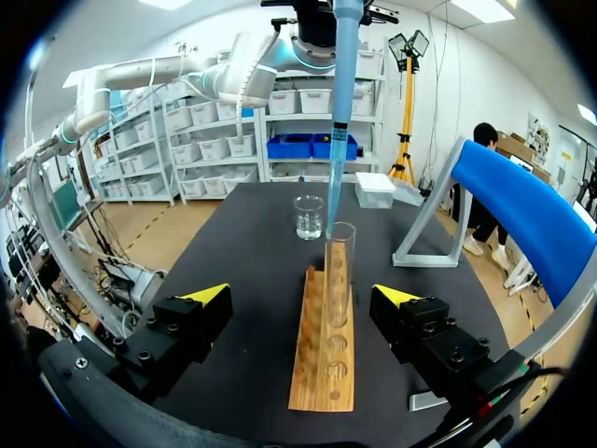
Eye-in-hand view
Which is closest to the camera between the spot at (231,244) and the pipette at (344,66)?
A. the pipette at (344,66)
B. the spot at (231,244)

A.

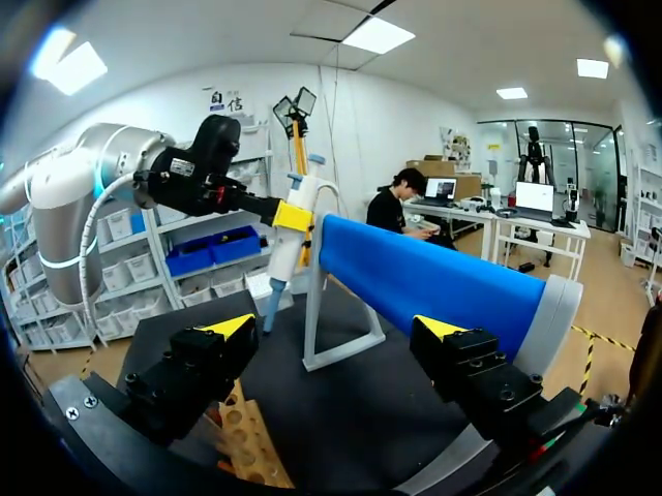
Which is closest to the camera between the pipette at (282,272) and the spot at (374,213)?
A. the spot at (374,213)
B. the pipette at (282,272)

B.

